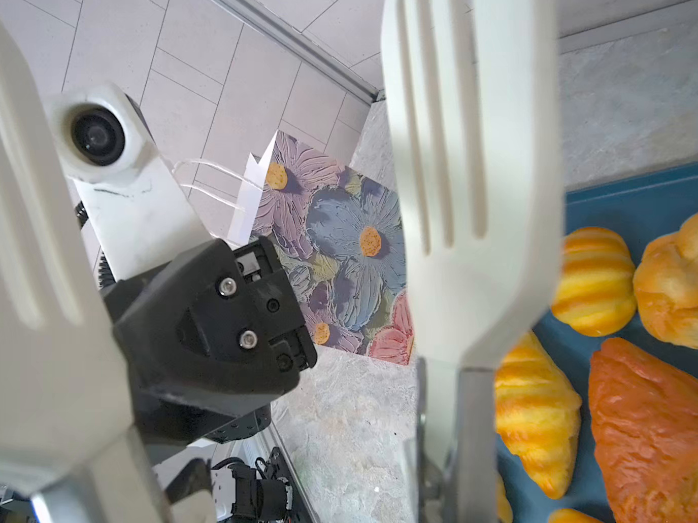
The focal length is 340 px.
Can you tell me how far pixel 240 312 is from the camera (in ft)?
0.443

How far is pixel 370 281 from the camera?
0.451 m

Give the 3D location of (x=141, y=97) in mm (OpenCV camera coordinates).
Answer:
(-399, -291, 628)

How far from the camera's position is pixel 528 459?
30.9 centimetres

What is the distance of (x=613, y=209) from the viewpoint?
0.354 meters

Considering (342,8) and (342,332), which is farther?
(342,8)

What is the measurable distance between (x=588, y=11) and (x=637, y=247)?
0.276 m

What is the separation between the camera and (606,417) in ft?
0.891

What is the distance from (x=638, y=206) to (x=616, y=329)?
10.8cm

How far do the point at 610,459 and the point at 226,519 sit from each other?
546 mm

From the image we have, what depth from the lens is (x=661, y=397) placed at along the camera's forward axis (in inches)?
10.20

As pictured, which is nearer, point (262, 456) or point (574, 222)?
point (574, 222)

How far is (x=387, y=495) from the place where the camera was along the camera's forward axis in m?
0.454

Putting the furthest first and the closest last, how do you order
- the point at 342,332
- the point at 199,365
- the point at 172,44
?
1. the point at 172,44
2. the point at 342,332
3. the point at 199,365

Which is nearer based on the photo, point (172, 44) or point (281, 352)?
point (281, 352)

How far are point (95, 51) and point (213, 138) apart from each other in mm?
231

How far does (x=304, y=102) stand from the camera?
775mm

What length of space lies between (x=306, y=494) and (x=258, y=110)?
71.7cm

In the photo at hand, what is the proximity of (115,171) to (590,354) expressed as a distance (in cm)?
38.4

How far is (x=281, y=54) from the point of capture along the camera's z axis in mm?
727

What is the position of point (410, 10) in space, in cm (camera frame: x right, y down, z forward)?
(1.0, -4.1, 6.5)

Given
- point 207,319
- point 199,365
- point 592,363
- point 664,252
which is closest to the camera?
point 199,365

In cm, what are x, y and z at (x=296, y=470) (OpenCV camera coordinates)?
(-10.4, 37.6, 62.7)
